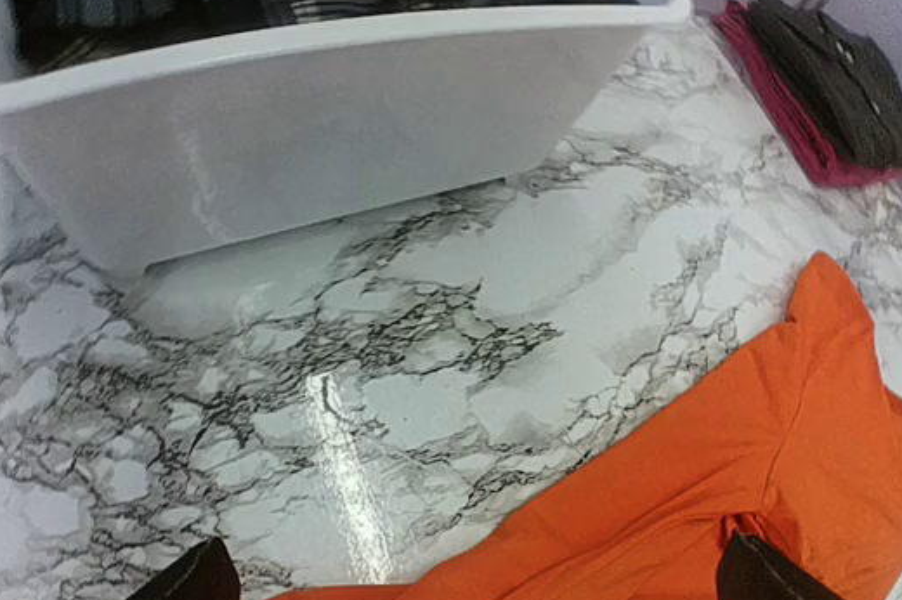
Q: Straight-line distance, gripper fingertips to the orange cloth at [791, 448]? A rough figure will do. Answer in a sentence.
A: That's about 32 centimeters.
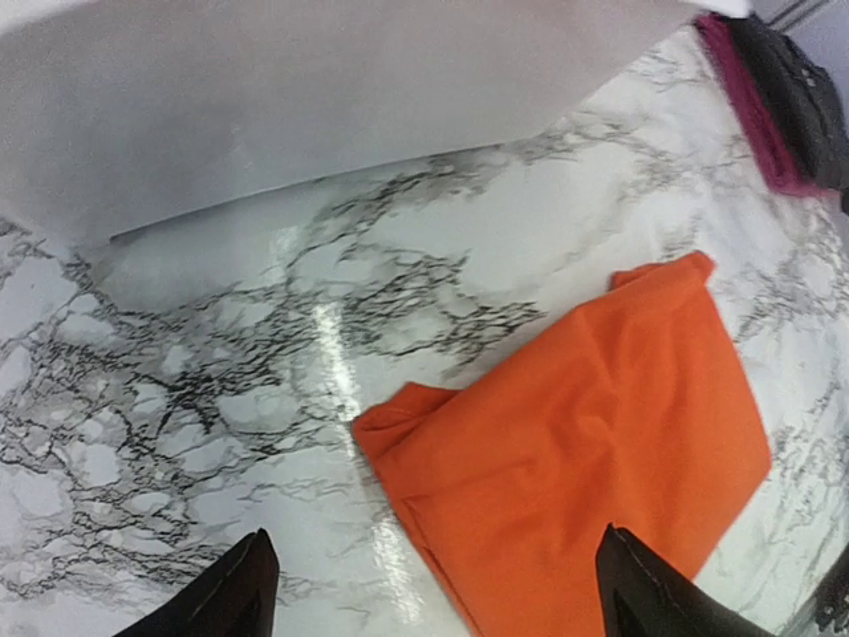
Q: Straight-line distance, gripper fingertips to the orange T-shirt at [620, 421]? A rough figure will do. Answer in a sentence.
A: That's about 17 centimeters.
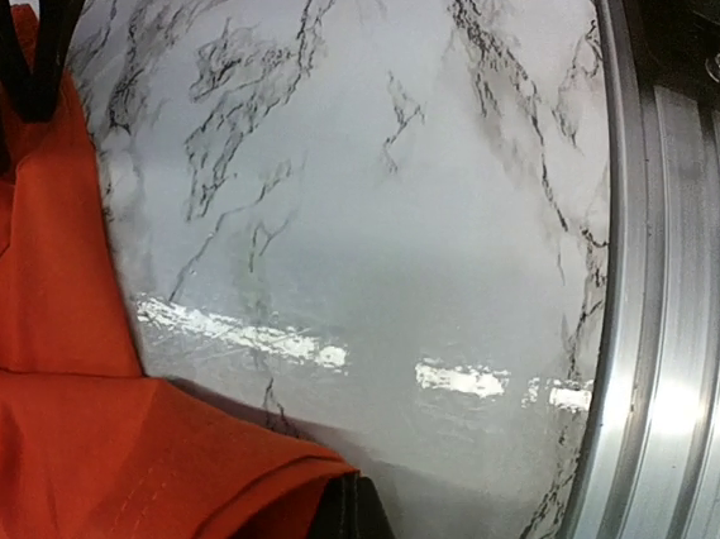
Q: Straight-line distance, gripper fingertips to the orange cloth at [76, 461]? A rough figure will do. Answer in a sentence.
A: That's about 8 centimeters.
